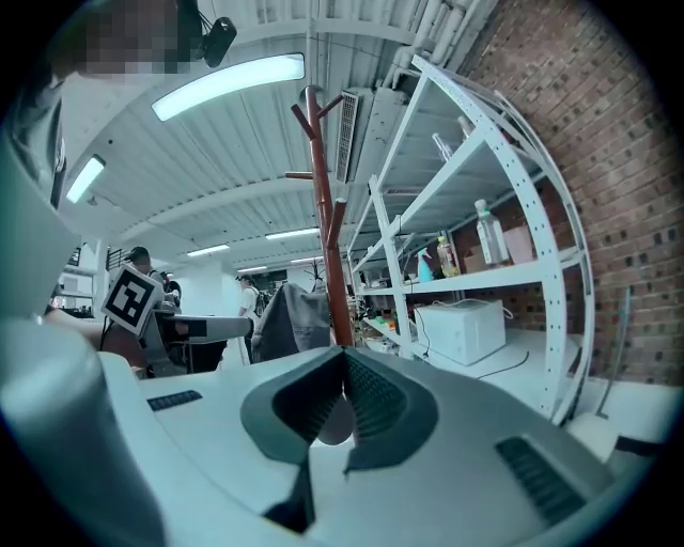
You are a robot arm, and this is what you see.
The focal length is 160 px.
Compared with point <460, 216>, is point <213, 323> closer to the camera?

Yes.

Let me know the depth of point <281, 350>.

It's about 0.7 ft away.

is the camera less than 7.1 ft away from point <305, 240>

No.

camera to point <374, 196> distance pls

The camera is 4.2 ft from point <374, 196>.

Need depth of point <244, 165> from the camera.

It's about 5.7 ft away.

